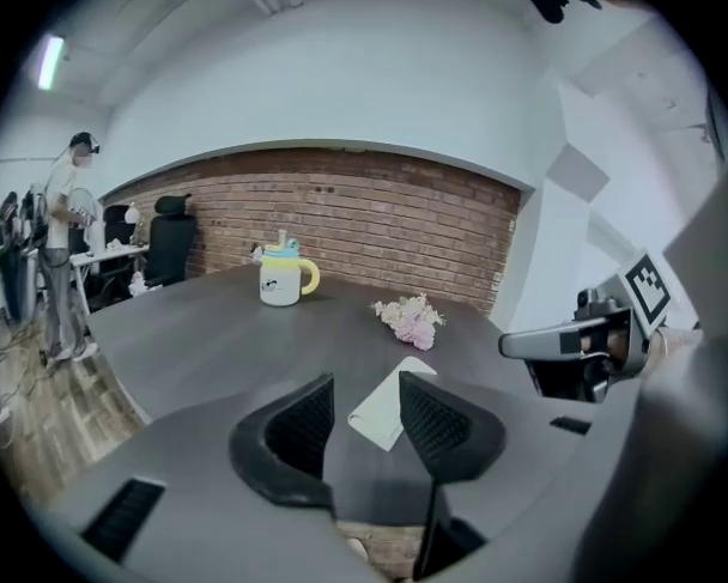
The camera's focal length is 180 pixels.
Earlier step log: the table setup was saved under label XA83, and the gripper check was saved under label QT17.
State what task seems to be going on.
A gripper seems to be reaching toward a pale, flat rectangular object on a dark table, perhaps to pick it up.

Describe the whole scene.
Black gripper fingers are held over a dark table that has a cartoon-style mug with a yellow handle, some pink and cream flowers and a pale flat object on it. Another gripper-like device with a black-and-white square marker is on the right. Behind the table are a brick and white wall, black office chairs and a person standing on the left.

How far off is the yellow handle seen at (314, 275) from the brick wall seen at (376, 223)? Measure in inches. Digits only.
20.8

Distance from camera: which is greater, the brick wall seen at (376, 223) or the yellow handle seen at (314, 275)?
brick wall

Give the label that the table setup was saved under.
The table setup was saved under label XA83.

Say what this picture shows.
A wide-angle view past two black gripper fingers shows a dark table with a white and yellow mug, a bunch of flowers and a pale, flat rectangular object.

